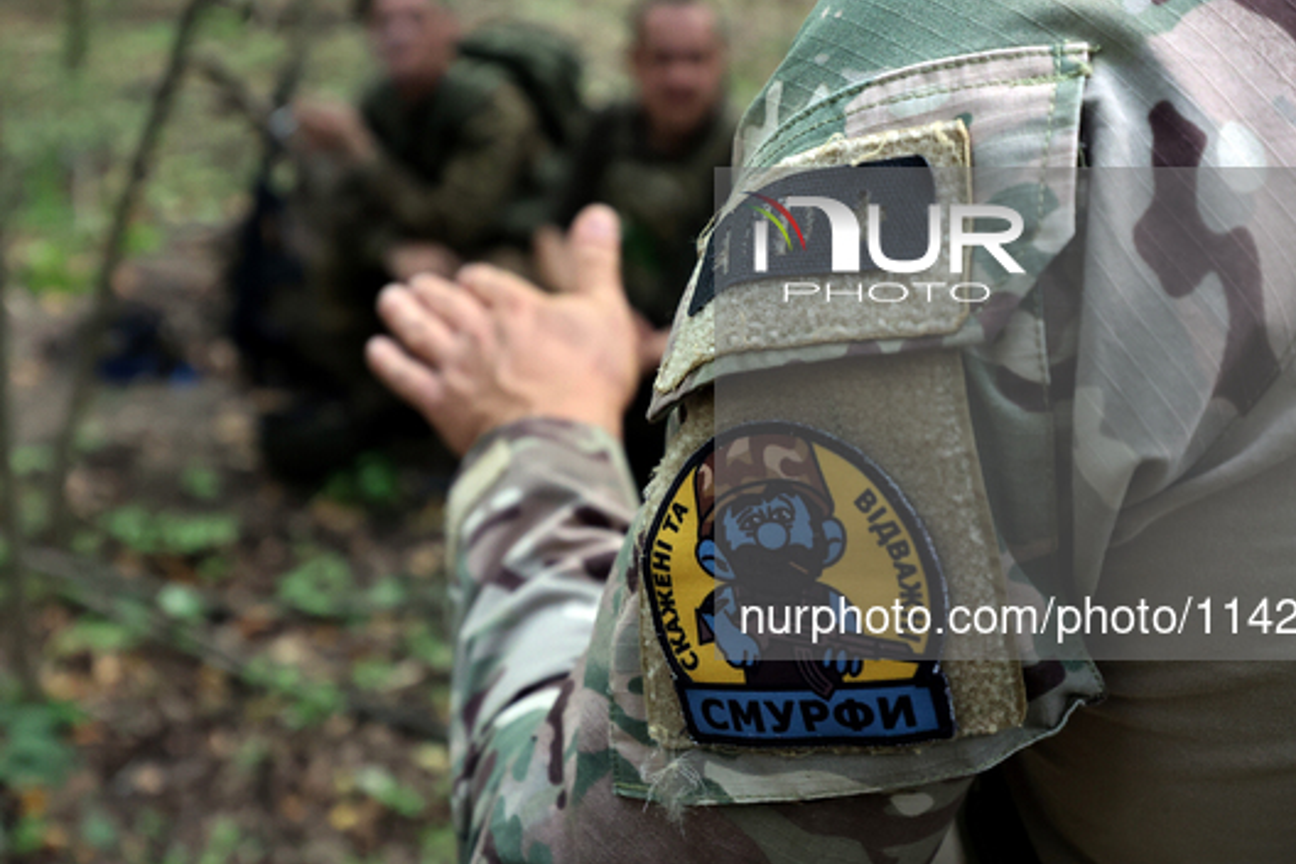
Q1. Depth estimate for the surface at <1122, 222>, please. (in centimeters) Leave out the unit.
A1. 117.4

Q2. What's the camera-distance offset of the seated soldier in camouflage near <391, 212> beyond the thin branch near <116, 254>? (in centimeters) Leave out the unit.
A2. 83.5

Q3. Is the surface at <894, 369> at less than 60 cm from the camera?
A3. No.

